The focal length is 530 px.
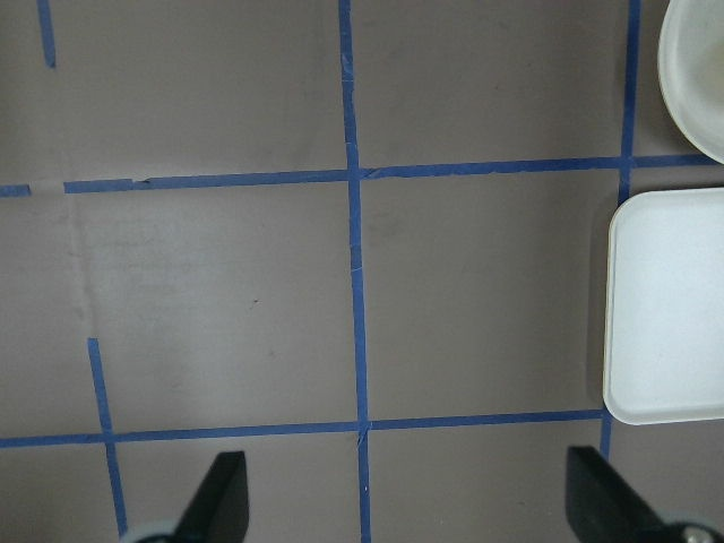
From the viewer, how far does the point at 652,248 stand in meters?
0.473

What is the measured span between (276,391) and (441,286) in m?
0.185

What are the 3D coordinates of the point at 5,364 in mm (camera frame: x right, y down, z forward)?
(-337, 87, 491)

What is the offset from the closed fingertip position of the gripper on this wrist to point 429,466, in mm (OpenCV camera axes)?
(53, 136, 362)

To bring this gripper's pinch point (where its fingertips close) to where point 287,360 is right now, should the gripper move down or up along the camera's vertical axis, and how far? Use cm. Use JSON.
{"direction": "down", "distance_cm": 2.6}

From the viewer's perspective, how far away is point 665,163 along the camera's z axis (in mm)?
458

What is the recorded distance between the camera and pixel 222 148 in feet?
1.473

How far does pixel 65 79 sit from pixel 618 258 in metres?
0.500

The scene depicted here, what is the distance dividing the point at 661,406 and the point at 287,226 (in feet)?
1.304

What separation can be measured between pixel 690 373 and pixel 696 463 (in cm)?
10.1

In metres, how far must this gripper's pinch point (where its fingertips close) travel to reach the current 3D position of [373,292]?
0.323

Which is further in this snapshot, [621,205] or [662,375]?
[662,375]

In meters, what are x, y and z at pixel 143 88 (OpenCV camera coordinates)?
(-0.184, -0.152, 0.436)

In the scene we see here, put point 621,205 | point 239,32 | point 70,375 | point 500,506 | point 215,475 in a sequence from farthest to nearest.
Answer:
point 500,506 > point 70,375 > point 621,205 > point 239,32 > point 215,475

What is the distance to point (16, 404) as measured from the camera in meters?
0.500

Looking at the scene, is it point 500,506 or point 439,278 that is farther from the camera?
point 500,506

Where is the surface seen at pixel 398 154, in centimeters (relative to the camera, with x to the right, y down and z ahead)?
(3.0, -10.1, 45.3)

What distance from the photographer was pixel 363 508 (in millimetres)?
532

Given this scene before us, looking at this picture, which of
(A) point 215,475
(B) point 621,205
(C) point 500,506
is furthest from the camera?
(C) point 500,506

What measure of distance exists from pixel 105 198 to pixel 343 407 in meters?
0.286

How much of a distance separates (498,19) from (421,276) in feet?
0.733

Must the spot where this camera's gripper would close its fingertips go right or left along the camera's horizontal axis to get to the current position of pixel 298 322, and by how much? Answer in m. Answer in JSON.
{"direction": "left", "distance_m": 0.073}

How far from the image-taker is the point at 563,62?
438 mm

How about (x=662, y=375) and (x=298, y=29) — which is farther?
(x=662, y=375)

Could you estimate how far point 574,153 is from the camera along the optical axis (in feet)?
1.493

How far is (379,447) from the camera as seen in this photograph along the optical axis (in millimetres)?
516

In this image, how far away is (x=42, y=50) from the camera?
1.404ft
